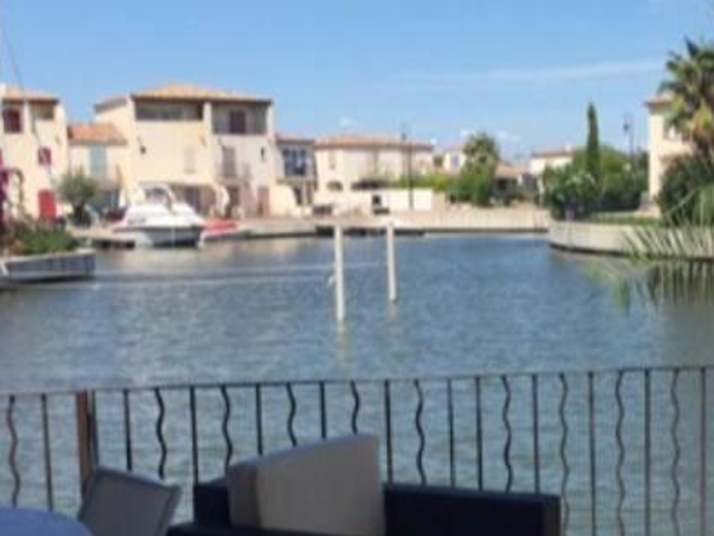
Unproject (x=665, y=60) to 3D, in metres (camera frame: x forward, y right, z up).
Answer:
(32.33, 7.96, 5.37)

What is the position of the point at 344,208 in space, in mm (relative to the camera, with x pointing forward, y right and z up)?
(70843, -595, 3257)

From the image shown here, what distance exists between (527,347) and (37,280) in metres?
22.5

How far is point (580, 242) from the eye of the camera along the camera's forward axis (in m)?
35.9

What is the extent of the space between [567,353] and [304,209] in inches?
2245

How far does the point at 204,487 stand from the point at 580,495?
736cm

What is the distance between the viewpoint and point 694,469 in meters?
11.1

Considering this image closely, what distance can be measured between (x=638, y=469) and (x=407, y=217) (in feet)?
169

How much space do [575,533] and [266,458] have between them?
653cm

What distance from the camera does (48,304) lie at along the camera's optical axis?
111 feet

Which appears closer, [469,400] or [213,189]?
[469,400]

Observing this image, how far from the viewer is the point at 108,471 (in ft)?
12.3

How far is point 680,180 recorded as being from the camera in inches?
215

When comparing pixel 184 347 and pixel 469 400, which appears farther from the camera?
pixel 184 347

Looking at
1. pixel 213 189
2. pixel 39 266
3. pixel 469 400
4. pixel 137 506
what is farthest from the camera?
pixel 213 189

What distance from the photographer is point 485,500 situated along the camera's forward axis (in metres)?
4.01

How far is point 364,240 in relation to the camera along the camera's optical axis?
57.8 m

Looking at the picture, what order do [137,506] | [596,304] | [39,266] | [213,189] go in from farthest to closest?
[213,189]
[39,266]
[596,304]
[137,506]

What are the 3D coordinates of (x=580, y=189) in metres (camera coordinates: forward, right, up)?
(46.65, 8.29, 2.92)

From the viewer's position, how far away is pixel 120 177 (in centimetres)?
6660

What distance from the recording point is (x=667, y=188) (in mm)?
5457

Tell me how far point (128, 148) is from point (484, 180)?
66.0 feet
